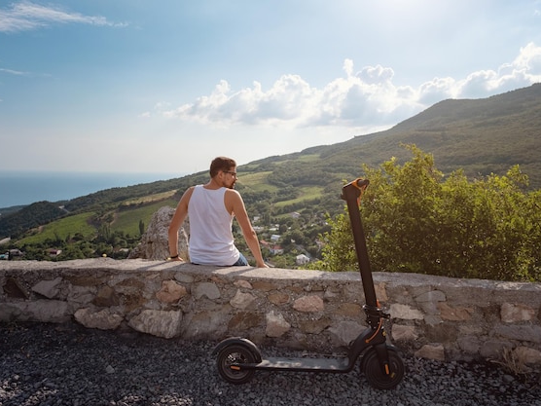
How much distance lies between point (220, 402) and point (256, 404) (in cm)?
27

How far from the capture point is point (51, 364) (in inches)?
117

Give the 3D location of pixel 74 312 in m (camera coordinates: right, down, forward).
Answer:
(-2.06, 1.15, 3.52)

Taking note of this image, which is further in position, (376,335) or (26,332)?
(26,332)

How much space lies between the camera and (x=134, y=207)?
73.6 meters

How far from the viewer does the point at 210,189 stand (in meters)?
3.56

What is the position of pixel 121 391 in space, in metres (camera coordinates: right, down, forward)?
(-1.17, 1.48, 2.63)

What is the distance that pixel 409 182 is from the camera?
432cm

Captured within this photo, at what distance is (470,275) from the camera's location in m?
3.59

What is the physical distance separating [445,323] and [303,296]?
127 cm

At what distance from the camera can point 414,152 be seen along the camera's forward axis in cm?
457

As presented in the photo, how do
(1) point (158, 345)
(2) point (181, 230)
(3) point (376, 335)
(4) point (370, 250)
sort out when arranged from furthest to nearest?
1. (2) point (181, 230)
2. (4) point (370, 250)
3. (1) point (158, 345)
4. (3) point (376, 335)

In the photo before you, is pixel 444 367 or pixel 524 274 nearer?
pixel 444 367

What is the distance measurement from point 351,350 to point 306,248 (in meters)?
34.6

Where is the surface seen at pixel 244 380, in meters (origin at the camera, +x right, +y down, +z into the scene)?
(-0.21, 1.44, 2.75)

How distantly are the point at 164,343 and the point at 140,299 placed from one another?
1.65ft

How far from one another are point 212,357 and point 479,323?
239 centimetres

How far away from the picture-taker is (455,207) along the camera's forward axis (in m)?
3.74

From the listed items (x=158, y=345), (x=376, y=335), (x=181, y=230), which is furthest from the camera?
(x=181, y=230)

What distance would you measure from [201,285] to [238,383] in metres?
0.98

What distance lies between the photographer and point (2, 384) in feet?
8.87

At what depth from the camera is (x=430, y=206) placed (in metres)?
3.88
